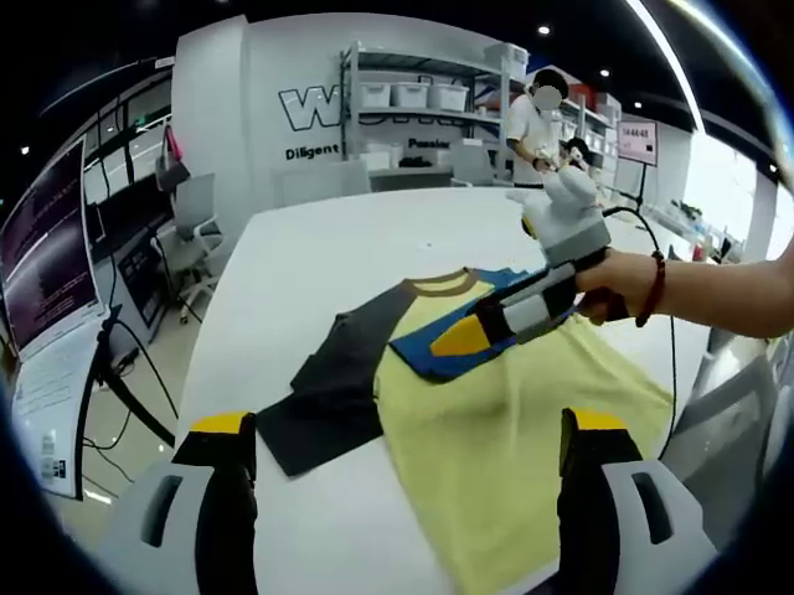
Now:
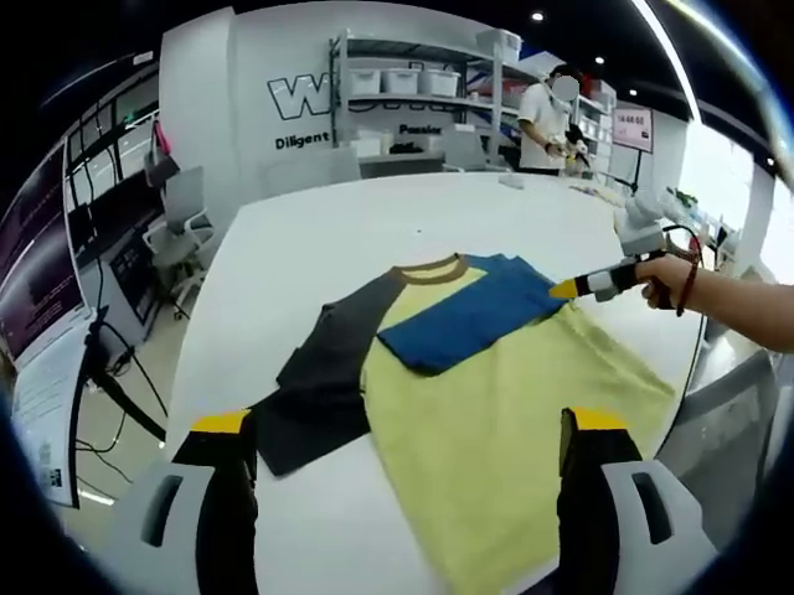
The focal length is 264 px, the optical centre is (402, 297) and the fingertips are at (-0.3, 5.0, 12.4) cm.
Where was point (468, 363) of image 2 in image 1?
[477, 371]
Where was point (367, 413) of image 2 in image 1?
[381, 417]
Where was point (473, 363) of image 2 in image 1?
[482, 371]
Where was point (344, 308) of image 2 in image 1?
[357, 317]
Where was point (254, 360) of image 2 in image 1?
[266, 365]
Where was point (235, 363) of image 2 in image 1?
[247, 368]
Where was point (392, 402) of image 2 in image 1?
[404, 407]
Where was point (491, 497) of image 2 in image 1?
[498, 499]
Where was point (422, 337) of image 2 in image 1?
[433, 347]
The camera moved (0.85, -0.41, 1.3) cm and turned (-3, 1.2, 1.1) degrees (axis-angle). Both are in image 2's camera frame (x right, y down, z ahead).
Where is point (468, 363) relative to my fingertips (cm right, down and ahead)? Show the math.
In image 1: (477, 371)
Lens distortion: small
Without the rotation = (477, 371) rotated by (3, -1.2, -1.1) degrees = (471, 355)
Shift in y = 355 - 363 = -8 px, too small to triangulate
Estimated depth ~ 28.3 cm
Right of the camera ~ 7.3 cm
Down from the camera ~ 7.4 cm
Offset = (right, down, depth) - fingertips = (7.3, 7.4, 28.3) - (-0.3, 5.0, 12.4) = (7.6, 2.4, 15.9) cm
Between the fingers? no
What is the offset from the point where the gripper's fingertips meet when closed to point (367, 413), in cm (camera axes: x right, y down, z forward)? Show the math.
In image 1: (381, 417)
Lens distortion: too large to triangulate
Estimated depth ~ 23.4 cm
Right of the camera ~ -3.3 cm
Down from the camera ~ 11.1 cm
Offset = (right, down, depth) - fingertips = (-3.3, 11.1, 23.4) - (-0.3, 5.0, 12.4) = (-3.0, 6.1, 11.0) cm
Between the fingers? no
